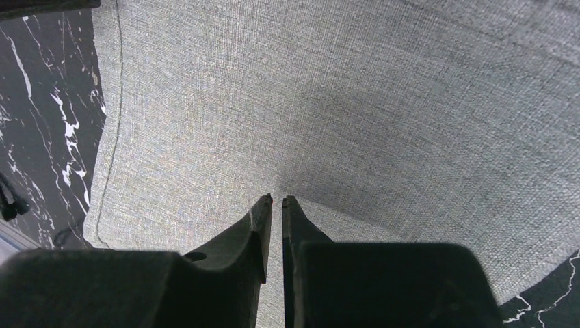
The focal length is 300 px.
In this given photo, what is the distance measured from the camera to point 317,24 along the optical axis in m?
0.117

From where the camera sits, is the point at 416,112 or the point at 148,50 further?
the point at 148,50

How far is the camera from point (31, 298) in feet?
0.100

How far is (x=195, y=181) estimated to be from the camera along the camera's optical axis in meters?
0.190

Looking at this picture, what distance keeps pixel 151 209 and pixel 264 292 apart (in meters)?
0.103

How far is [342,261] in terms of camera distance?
3.3cm

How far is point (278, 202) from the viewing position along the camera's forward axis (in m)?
0.168

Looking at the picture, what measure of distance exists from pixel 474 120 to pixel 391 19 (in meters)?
0.047

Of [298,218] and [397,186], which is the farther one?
[397,186]

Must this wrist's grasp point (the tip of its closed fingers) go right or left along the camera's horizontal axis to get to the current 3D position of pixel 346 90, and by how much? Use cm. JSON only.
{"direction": "right", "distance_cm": 3.1}

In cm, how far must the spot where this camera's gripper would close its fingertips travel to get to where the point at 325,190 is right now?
2.6

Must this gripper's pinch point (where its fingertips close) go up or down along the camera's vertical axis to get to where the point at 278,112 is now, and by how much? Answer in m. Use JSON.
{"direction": "up", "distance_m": 0.044}

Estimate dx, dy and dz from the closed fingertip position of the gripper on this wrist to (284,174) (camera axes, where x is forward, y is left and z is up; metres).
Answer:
(0.009, -0.004, 0.014)

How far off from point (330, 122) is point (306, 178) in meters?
0.034

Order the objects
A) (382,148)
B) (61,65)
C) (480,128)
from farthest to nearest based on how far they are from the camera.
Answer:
1. (61,65)
2. (382,148)
3. (480,128)

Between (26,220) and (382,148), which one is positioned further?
(26,220)

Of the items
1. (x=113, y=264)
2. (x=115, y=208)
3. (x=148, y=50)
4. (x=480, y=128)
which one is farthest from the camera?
(x=115, y=208)

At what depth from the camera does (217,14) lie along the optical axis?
133mm

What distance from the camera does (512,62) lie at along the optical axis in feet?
0.311

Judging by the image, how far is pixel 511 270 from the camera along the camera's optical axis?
0.411ft

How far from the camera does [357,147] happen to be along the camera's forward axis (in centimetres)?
13.3

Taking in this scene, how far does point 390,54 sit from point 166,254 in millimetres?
104

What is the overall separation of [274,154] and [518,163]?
10.3cm

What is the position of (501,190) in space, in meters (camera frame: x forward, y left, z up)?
(0.113, -0.081, -0.009)

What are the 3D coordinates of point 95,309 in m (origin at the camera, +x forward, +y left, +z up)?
(0.030, 0.020, -0.014)

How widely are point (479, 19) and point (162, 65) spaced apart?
0.147 metres

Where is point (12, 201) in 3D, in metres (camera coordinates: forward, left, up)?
(0.402, 0.380, -0.047)
